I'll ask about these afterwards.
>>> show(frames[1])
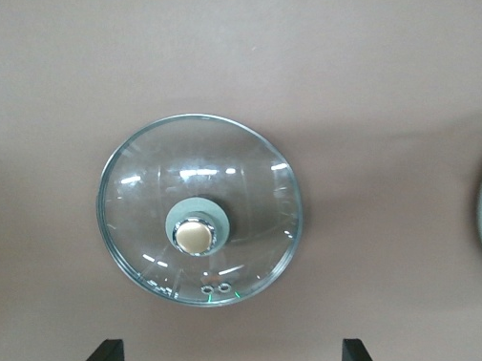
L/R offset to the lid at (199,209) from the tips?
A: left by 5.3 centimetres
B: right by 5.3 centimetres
A: left by 5.3 centimetres
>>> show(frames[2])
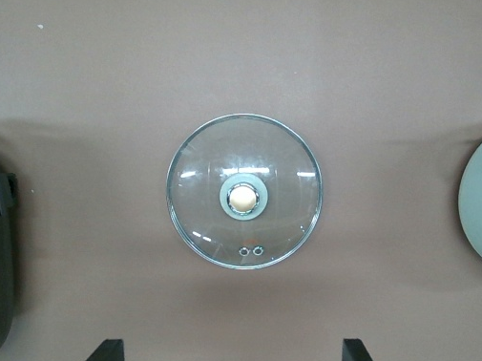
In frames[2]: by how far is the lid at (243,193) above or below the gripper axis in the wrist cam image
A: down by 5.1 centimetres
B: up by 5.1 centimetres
B: up by 5.1 centimetres
